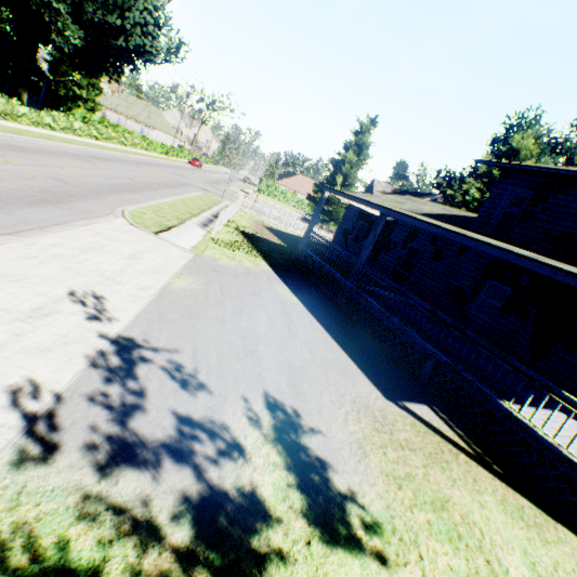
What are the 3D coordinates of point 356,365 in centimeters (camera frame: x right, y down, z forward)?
(185, 206, 961)

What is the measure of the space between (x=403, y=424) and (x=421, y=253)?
1211 cm

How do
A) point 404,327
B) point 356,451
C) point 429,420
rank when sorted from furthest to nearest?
1. point 404,327
2. point 429,420
3. point 356,451

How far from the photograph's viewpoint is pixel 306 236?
18.5 metres

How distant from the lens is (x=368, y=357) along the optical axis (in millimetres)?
10506

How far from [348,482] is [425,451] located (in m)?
2.52

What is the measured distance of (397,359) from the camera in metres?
11.5

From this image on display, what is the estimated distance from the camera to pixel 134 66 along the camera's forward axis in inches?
1233

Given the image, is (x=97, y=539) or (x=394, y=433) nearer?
(x=97, y=539)

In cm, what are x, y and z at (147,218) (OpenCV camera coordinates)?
(-587, -296, 1417)

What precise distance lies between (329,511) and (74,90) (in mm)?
62732

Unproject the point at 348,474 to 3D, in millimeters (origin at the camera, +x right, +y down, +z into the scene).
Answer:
(912, 2846, 5550)

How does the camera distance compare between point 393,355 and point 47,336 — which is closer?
point 47,336

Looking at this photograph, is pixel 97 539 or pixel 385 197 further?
pixel 385 197

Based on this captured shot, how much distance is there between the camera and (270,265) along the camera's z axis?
16.0 m

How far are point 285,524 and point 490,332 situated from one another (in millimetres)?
12805

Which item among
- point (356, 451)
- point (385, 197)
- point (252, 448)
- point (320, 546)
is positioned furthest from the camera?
point (385, 197)

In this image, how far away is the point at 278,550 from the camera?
398cm

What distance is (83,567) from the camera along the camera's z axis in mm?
3085

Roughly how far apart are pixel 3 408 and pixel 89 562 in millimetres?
2038

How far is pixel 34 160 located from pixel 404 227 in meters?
18.8

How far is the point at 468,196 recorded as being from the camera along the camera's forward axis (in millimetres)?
32264

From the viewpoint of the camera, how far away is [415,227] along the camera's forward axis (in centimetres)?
1873
